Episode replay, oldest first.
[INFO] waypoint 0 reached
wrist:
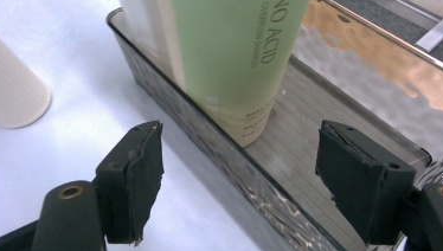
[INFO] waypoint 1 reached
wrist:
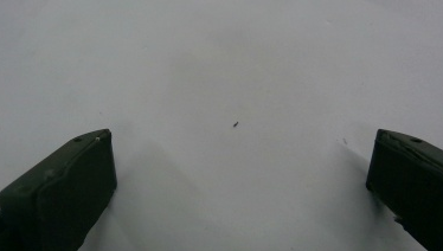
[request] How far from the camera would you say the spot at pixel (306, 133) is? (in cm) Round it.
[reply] About 11 centimeters.
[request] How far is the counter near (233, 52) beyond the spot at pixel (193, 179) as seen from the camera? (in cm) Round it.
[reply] About 3 centimeters.
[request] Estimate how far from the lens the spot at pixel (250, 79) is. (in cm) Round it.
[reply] About 12 centimeters.
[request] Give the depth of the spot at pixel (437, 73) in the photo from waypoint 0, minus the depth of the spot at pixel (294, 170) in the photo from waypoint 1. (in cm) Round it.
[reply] 9 centimeters.
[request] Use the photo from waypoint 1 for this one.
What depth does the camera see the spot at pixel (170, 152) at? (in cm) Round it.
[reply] About 10 centimeters.
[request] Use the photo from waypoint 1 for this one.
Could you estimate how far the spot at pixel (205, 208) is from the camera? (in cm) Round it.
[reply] About 9 centimeters.
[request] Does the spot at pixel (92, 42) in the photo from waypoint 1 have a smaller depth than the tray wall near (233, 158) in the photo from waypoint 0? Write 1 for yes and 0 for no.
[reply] 1
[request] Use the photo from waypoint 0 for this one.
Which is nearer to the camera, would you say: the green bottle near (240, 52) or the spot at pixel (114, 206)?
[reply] The spot at pixel (114, 206).
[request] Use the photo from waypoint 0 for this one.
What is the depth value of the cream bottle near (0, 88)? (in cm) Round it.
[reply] About 20 centimeters.
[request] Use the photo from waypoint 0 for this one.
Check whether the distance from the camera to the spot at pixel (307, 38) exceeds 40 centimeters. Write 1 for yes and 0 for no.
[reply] 0
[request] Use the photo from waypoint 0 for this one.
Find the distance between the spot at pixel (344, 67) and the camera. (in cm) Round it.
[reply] About 24 centimeters.
